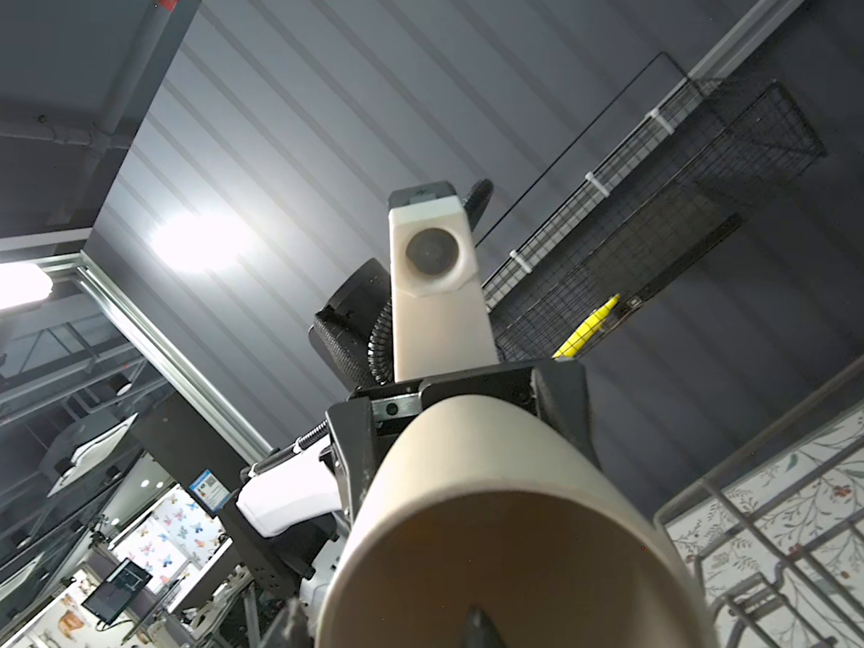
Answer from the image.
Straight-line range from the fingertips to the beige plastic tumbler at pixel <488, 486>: 3.6 cm.
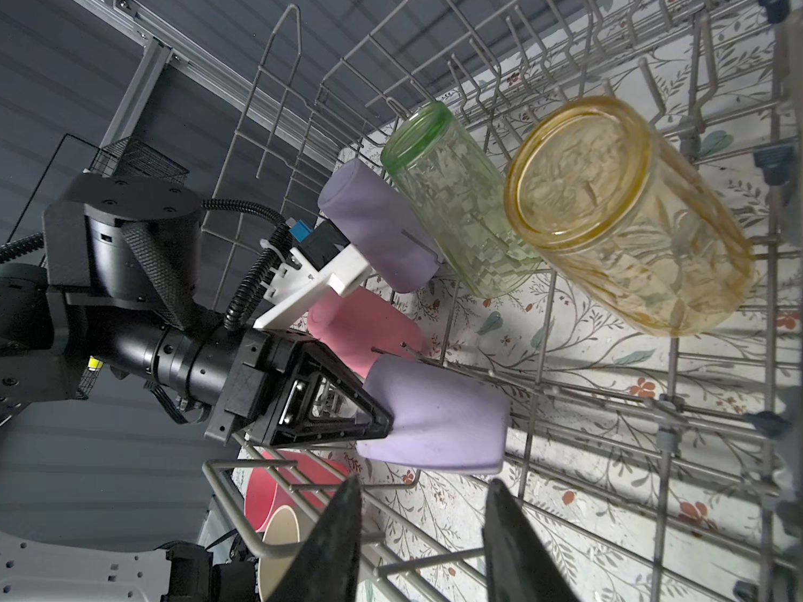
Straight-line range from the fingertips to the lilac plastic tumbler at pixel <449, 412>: 16.4 cm.
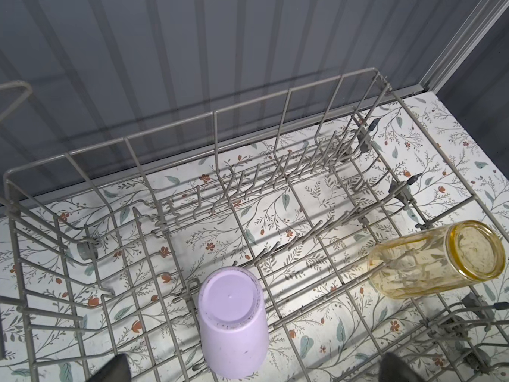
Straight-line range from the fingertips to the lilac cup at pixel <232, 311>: 12.6 cm.
